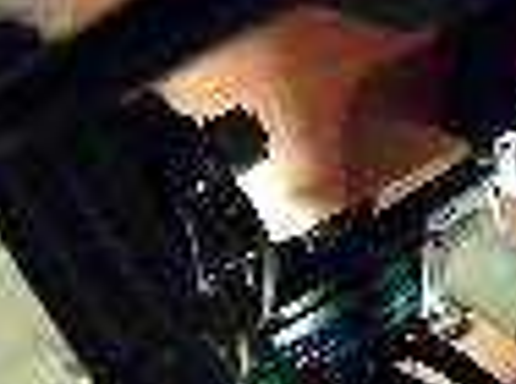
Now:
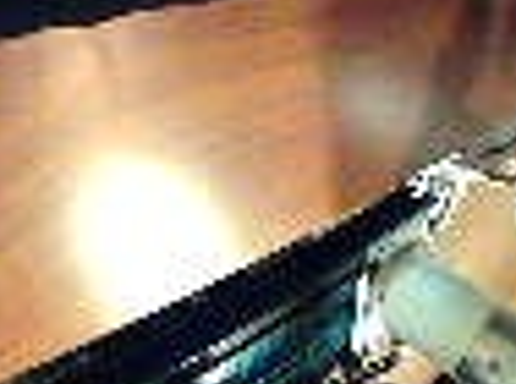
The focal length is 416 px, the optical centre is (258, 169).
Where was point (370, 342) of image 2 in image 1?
[438, 308]
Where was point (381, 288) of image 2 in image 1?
[446, 255]
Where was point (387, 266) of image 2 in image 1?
[450, 234]
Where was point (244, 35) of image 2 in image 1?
[270, 53]
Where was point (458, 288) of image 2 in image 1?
out of view
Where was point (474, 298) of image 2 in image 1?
out of view
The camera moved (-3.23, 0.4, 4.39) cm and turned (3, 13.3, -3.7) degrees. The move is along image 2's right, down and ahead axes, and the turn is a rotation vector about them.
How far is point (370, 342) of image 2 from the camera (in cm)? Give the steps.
Match in image 1: (438, 308)
Lens distortion: too large to triangulate
Estimated depth ≈ 47.4 cm
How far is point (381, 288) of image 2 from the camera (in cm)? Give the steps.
Match in image 1: (446, 255)
Lens distortion: too large to triangulate
Estimated depth ≈ 41.8 cm
